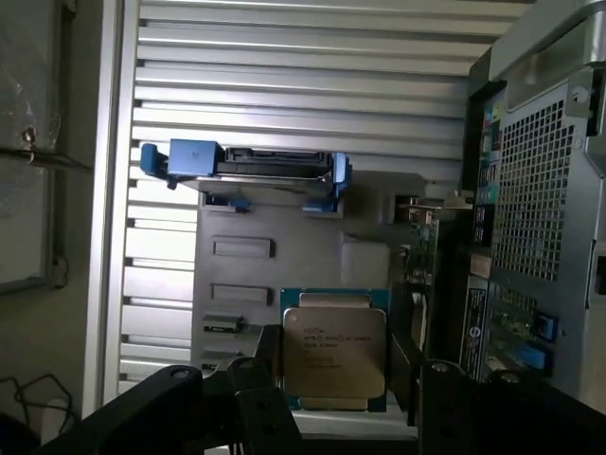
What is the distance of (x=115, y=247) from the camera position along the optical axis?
377 mm

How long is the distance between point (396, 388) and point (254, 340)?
9.95 inches

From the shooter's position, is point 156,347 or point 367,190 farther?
point 156,347

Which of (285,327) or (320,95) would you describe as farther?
(320,95)

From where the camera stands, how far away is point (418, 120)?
359 mm

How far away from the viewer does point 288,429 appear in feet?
0.24

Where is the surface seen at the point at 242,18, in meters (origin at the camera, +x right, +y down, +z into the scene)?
(-0.059, -0.211, 0.366)

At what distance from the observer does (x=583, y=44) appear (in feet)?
0.66

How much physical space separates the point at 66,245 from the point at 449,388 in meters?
1.40

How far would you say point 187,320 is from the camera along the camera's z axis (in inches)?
14.77

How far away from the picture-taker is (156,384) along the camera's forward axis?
0.09 metres

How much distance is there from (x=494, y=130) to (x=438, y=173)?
0.210 ft

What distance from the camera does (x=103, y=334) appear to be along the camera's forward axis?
0.39 m

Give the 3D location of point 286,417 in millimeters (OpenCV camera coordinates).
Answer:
(-3, 38, 76)

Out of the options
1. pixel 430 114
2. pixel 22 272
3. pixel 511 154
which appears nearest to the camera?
pixel 511 154

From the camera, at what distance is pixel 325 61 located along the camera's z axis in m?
0.36

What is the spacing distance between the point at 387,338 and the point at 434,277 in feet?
0.51

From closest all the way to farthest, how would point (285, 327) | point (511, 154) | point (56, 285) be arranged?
point (285, 327), point (511, 154), point (56, 285)

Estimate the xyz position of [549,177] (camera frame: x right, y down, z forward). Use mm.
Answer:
(153, -34, 228)

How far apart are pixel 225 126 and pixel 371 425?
32.8 centimetres

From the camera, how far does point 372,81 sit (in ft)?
1.18

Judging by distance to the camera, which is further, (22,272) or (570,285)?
(22,272)

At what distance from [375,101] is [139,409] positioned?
34.2 centimetres
